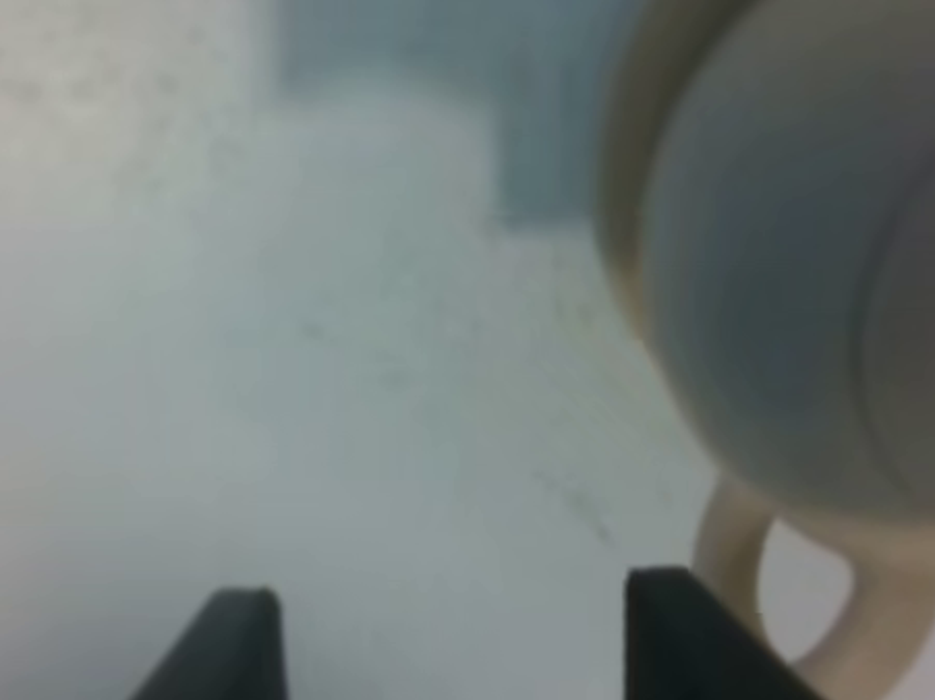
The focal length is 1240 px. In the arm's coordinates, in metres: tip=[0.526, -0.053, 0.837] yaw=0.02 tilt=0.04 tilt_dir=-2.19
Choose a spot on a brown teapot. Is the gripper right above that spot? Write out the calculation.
Brown teapot: at (826, 232)
Spot straight below the gripper: (425, 279)
Gap right in the picture ~ 0.046 m
Gap up in the picture ~ 0.027 m
Picture right, in the arm's axes = (cos(yaw), sin(yaw)) = (cos(0.02), sin(0.02)) = (1.000, 0.020)
Picture up, in the arm's axes = (-sin(yaw), cos(yaw)) = (-0.020, 1.000)
Move = gap right * picture right + gap up * picture up = 0.046 * (1.000, 0.020) + 0.027 * (-0.020, 1.000) = (0.045, 0.028) m
Target = tip + move = (0.526, -0.053) + (0.045, 0.028) = (0.571, -0.025) m
Length of the move = sqrt(0.045**2 + 0.028**2) = 0.053 m
Lined up (within 0.02 m)? 0.053 >= 0.02, so no
